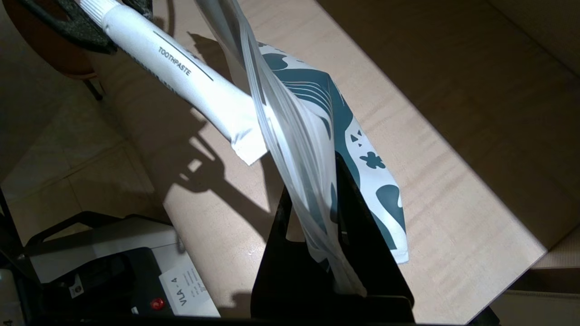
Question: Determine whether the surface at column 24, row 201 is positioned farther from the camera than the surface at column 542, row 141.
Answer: yes

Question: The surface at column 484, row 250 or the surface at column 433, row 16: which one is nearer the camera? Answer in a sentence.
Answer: From the camera's viewpoint, the closer of the surface at column 484, row 250 and the surface at column 433, row 16 is the surface at column 484, row 250.

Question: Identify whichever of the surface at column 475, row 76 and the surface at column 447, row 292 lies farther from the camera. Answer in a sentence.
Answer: Of the surface at column 475, row 76 and the surface at column 447, row 292, the one farther from the camera is the surface at column 475, row 76.

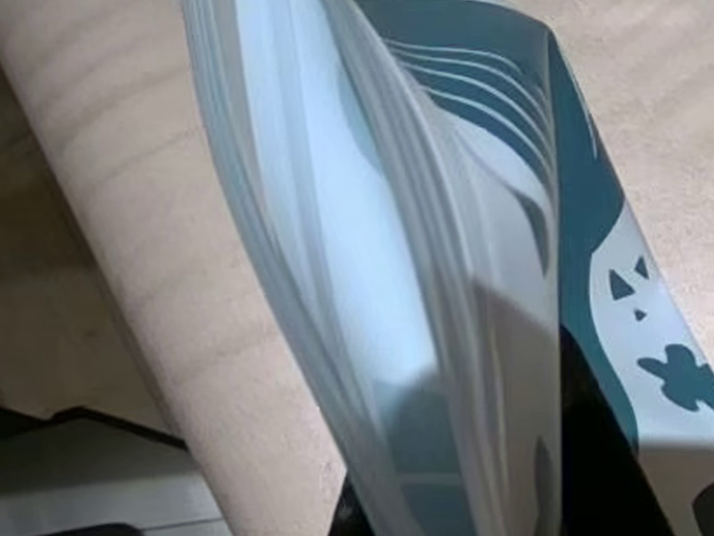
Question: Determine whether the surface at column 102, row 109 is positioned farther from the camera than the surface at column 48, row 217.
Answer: no

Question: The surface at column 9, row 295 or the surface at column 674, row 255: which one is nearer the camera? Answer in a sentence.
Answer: From the camera's viewpoint, the closer of the surface at column 9, row 295 and the surface at column 674, row 255 is the surface at column 674, row 255.

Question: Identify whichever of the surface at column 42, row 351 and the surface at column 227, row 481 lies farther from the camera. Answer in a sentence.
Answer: Of the surface at column 42, row 351 and the surface at column 227, row 481, the one farther from the camera is the surface at column 42, row 351.

